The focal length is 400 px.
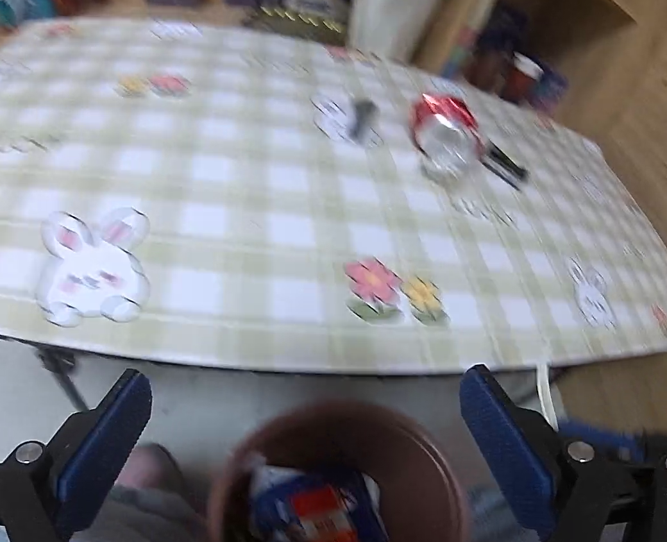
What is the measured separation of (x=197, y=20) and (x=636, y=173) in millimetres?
1022

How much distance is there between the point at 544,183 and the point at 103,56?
633 mm

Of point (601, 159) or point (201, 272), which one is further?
point (601, 159)

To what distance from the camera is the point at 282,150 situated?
0.355 m

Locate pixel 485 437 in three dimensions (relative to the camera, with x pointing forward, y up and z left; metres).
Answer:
(0.095, -0.045, -0.042)

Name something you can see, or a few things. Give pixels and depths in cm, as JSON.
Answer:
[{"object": "red box", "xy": [322, 521], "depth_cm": 41.4}]

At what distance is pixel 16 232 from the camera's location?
213mm

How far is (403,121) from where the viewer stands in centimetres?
47.3

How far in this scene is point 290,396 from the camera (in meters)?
0.722

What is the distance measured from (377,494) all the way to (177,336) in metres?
0.389

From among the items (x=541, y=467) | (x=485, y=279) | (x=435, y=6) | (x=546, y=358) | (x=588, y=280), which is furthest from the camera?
(x=435, y=6)

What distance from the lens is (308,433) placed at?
0.413 m

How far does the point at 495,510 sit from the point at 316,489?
0.232 m

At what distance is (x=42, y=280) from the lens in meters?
0.202

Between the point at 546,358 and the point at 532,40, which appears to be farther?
the point at 532,40

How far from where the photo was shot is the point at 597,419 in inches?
30.69

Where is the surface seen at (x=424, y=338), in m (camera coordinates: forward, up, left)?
(0.271, -0.047, -0.065)

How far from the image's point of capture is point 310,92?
0.449 meters
